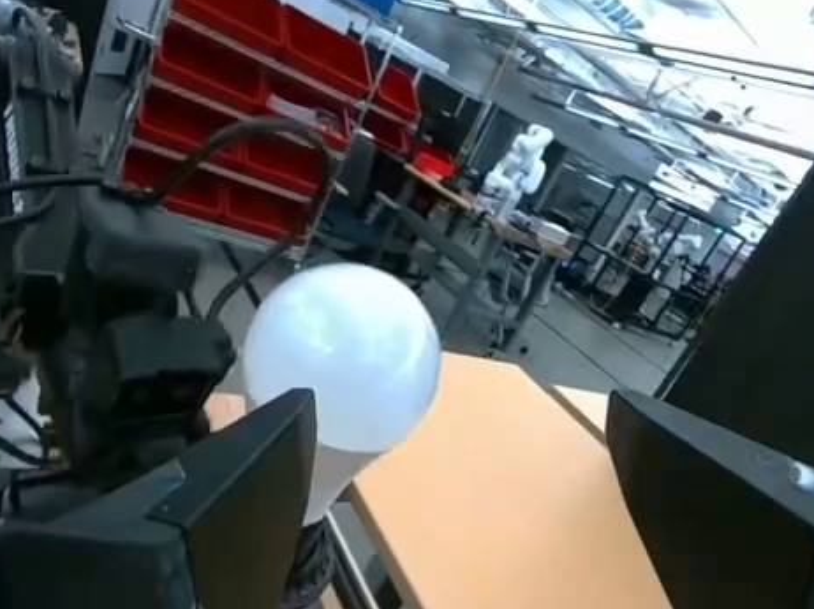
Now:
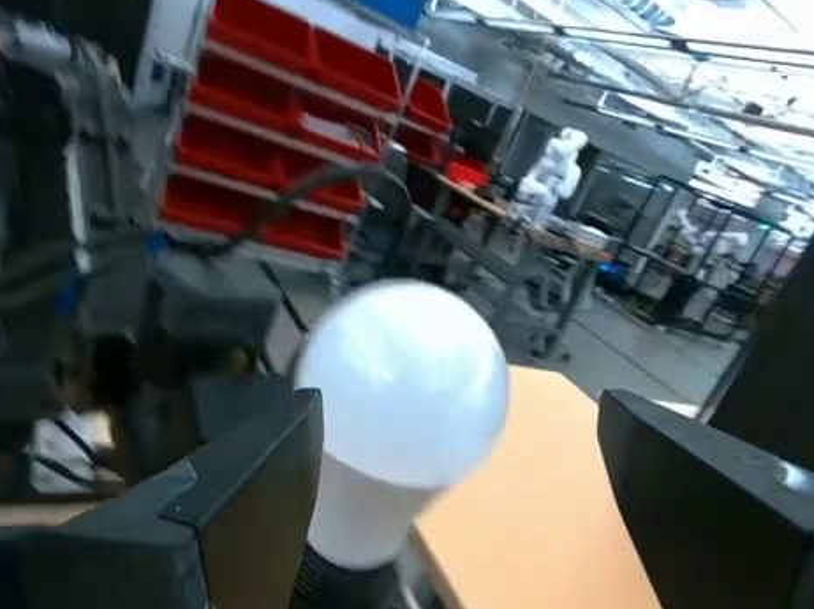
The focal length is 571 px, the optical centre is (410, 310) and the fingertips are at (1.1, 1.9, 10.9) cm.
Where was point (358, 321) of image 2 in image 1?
[304, 297]
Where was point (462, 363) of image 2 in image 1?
[397, 341]
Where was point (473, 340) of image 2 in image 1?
[409, 321]
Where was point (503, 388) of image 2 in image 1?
[433, 365]
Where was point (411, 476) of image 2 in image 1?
[354, 444]
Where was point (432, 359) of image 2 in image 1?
[370, 336]
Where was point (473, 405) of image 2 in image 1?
[405, 380]
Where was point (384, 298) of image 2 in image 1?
[330, 276]
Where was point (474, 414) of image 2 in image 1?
[407, 389]
